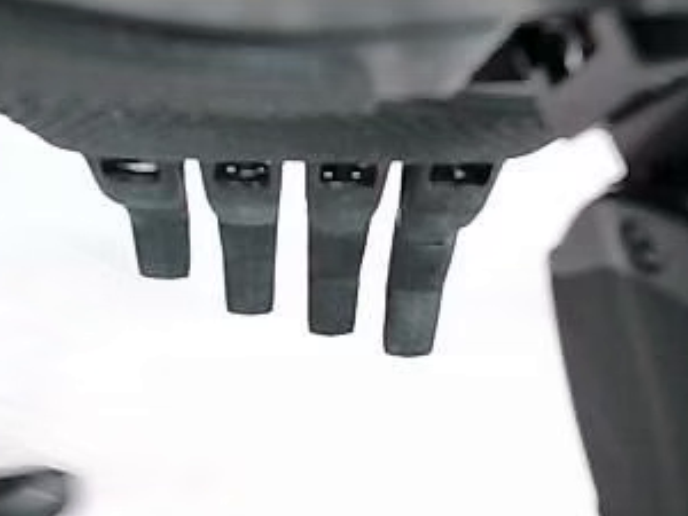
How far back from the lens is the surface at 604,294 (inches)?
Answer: 3.0 in
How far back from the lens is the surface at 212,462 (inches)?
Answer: 26.8 in
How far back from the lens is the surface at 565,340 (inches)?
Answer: 3.5 in
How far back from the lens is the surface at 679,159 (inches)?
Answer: 2.7 in
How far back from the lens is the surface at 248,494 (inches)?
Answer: 27.4 in
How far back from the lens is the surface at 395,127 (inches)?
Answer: 3.0 in
